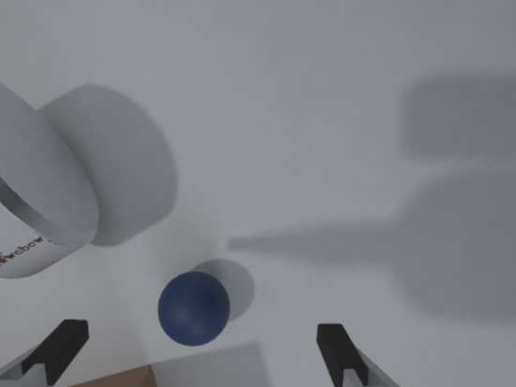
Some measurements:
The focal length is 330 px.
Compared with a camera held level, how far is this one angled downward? 85°
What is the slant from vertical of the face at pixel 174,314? 64°
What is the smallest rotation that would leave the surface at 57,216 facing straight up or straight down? 90°
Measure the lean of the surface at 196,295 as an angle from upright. 53°
